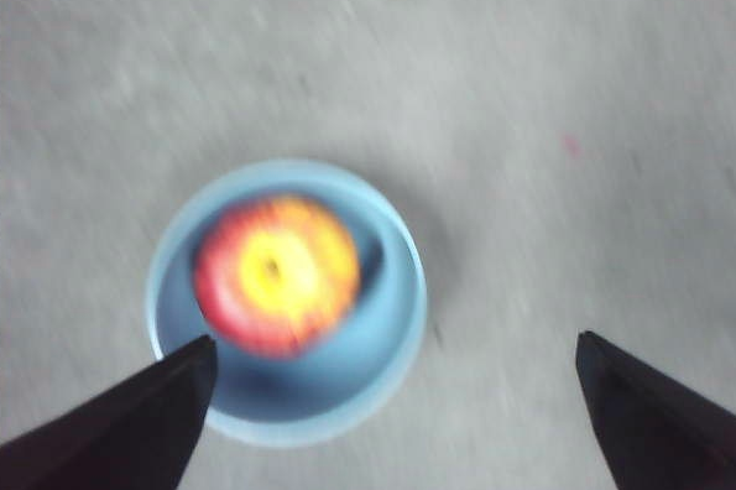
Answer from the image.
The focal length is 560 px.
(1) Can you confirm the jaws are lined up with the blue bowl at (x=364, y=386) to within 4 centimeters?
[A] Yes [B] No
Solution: B
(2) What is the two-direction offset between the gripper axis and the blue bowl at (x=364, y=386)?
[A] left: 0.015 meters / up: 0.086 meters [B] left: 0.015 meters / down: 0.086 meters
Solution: B
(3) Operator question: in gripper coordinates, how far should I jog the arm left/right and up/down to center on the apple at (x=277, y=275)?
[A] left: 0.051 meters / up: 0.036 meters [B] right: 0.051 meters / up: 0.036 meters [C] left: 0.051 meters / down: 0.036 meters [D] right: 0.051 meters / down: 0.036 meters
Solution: C
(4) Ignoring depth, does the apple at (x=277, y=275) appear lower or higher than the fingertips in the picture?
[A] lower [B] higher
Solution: B
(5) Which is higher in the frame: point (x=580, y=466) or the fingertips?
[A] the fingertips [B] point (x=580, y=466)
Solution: A
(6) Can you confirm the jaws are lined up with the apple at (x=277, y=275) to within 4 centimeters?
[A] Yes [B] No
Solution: B
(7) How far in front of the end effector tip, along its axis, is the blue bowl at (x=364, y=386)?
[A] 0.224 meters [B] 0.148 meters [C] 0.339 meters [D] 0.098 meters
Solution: D
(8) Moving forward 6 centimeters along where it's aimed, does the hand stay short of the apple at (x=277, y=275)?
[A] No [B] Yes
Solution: B
